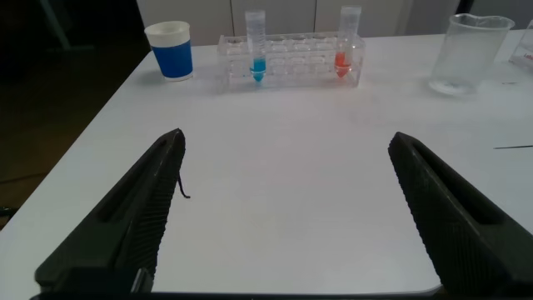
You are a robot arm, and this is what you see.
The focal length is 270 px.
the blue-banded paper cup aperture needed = 6.4cm.
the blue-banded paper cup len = 10.3cm.
